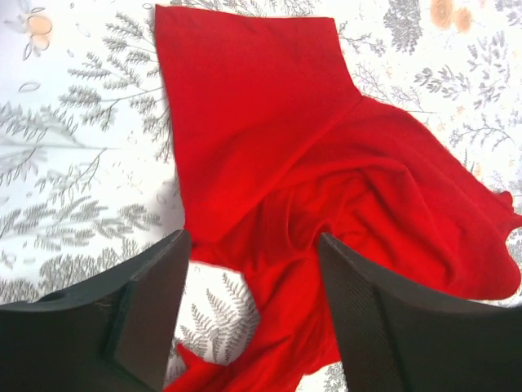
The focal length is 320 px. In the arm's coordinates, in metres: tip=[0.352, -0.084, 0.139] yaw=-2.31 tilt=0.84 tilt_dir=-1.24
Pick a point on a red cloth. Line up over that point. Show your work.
Red cloth: pixel (289, 157)
Where the gripper would land: (189, 202)
Gap right in the image ≈ 0.086 m
Gap up in the image ≈ 0.032 m
Image right, in the arm's axes = (cos(yaw), sin(yaw)) = (cos(-2.31), sin(-2.31)) = (-0.674, -0.739)
Image up, in the arm's axes = (-sin(yaw), cos(yaw)) = (0.739, -0.674)
Move = gap right × image right + gap up × image up = 0.086 × (-0.674, -0.739) + 0.032 × (0.739, -0.674) = (-0.034, -0.085) m
New position = tip + move = (0.352, -0.084) + (-0.034, -0.085) = (0.318, -0.169) m
Length of the move = √((-0.034)² + (-0.085)²) = 0.092 m
Already lined up (within 0.02 m)? 0.092 ≥ 0.02, so no
